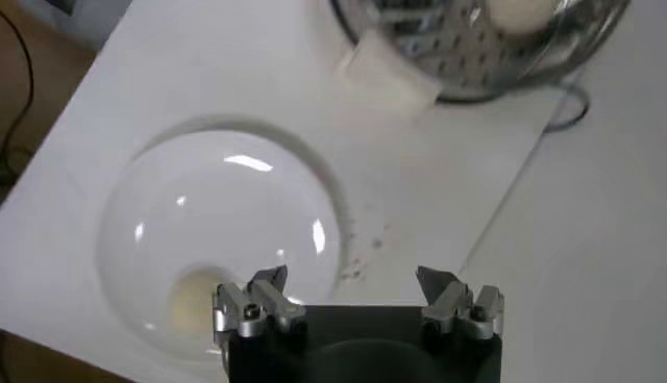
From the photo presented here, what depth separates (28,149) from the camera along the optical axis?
1.029m

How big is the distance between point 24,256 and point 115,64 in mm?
267

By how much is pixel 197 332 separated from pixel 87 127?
1.008 feet

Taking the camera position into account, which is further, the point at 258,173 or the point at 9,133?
the point at 9,133

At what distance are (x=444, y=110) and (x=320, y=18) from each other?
8.86 inches

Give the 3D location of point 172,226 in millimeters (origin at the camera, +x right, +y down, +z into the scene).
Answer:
(-220, 44, 453)

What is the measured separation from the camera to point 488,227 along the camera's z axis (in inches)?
21.94

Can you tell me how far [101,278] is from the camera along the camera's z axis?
42.3 centimetres

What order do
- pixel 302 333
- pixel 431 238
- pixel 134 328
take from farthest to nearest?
pixel 431 238 > pixel 134 328 > pixel 302 333

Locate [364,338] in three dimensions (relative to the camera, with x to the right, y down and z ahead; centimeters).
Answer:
(1.1, 6.1, 14.4)

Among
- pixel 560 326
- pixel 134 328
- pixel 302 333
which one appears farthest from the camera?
pixel 560 326

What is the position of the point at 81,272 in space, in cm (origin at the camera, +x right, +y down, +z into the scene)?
(-33.3, 10.3, 44.0)

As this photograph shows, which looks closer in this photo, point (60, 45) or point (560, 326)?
point (560, 326)

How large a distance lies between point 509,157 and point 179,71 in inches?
19.86

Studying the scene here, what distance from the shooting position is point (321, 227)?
0.487 meters

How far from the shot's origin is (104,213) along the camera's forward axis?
1.381 ft

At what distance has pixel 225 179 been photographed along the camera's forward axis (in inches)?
18.01

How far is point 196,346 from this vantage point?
48.0 cm

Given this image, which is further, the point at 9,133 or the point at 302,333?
the point at 9,133

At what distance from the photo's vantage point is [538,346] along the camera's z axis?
606mm

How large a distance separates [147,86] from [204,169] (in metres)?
0.125

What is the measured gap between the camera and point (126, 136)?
0.434 metres

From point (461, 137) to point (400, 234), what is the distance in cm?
17.7
